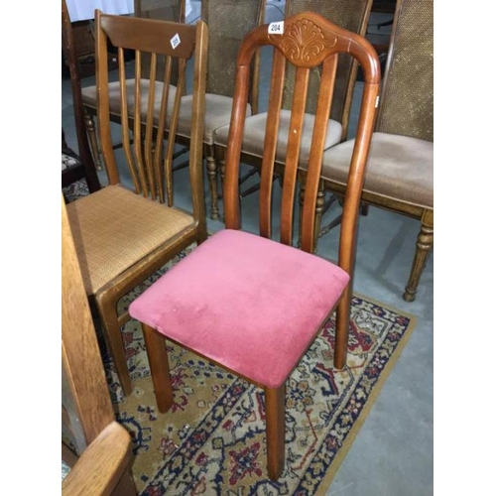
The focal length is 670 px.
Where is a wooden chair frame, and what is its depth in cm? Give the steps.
Position in the image: (304, 60)
Opposite edges: (272, 476), (319, 16)
Span in the image = √((319 − 272)² + (476 − 16)²) = 462 px
Actual span ≈ 109.3 cm
Distance from the camera = focal length × actual span ÷ span in the image = 670 × 109.3 ÷ 462 = 158.5 cm
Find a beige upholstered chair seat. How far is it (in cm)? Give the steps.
Position in the image: (284, 127)
Opposite edges: (214, 136), (340, 134)
Span in the image = √((340 − 214)² + (136 − 134)²) = 126 px
Actual span ≈ 43.2 cm
Distance from the camera = focal length × actual span ÷ span in the image = 670 × 43.2 ÷ 126 = 229.7 cm
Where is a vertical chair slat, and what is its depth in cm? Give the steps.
Position in the image: (317, 151)
Opposite edges: (306, 250), (333, 56)
Span in the image = √((333 − 306)² + (250 − 56)²) = 196 px
Actual span ≈ 46.6 cm
Distance from the camera = focal length × actual span ÷ span in the image = 670 × 46.6 ÷ 196 = 159.3 cm
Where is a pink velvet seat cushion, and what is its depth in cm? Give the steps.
Position in the image: (244, 303)
Opposite edges: (131, 305), (337, 301)
Span in the image = √((337 − 131)² + (305 − 301)²) = 206 px
Actual span ≈ 47.4 cm
Distance from the camera = focal length × actual span ÷ span in the image = 670 × 47.4 ÷ 206 = 154.2 cm
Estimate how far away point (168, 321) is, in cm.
151.1
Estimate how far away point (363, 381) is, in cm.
189.6
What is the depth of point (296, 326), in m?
1.473
